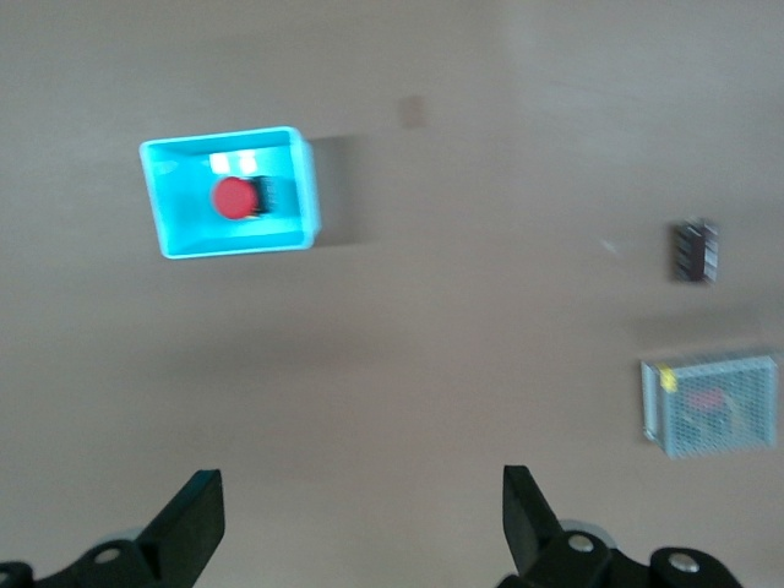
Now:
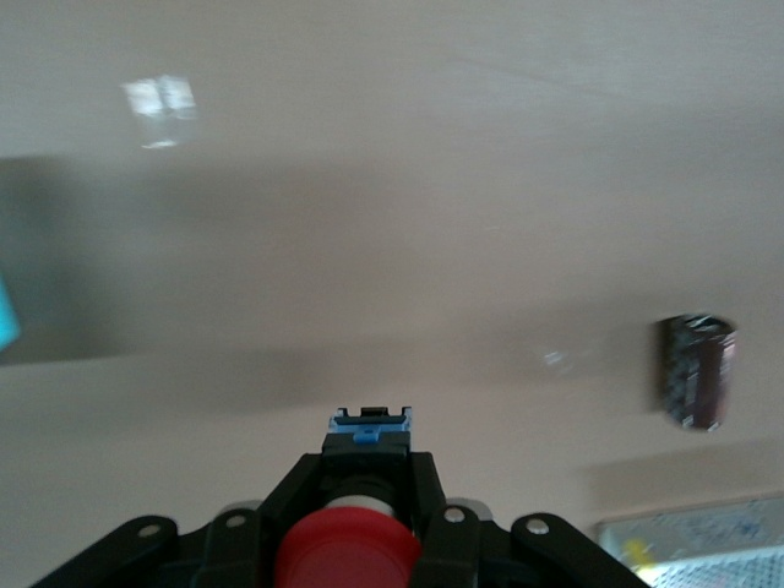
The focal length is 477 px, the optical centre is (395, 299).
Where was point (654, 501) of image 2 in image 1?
[676, 345]
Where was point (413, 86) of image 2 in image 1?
[534, 96]
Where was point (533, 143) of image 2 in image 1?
[596, 124]
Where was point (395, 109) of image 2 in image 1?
[524, 108]
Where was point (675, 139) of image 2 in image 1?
[673, 119]
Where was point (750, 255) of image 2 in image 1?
[722, 184]
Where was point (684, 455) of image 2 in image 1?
[693, 312]
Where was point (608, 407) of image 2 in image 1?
[643, 278]
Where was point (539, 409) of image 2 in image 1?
[601, 278]
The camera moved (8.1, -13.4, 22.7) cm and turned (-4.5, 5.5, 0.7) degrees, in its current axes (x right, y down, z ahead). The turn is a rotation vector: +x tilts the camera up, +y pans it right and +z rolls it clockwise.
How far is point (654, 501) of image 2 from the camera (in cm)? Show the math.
In image 1: (676, 345)
Lens distortion: small
With the camera's turn undone = (676, 345) rotated by (4.5, -5.5, -0.7) degrees = (617, 303)
Parallax in y = 303 - 501 = -198 px
Pixels from centre = 303 - 299 = 4 px
Depth = (focal length * move down - pixels from centre * move ahead) / parallax = (477 * (-13.4) - 4 * 22.7) / (-198) = (-6391.8 - 90.8) / (-198) = -6482.6 / (-198) = 32.7 cm
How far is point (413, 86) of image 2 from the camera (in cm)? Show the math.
In image 1: (534, 96)
Lens distortion: small
With the camera's turn undone = (534, 96) rotated by (4.5, -5.5, -0.7) degrees = (487, 54)
Parallax in x = 487 - 413 = 74 px
Pixels from centre = 487 - 395 = 92 px
Depth = (focal length * move right - pixels from centre * move ahead) / parallax = (477 * 8.1 - 92 * 22.7) / 74 = (3863.7 - 2088.4) / 74 = 1775.3 / 74 = 24.0 cm
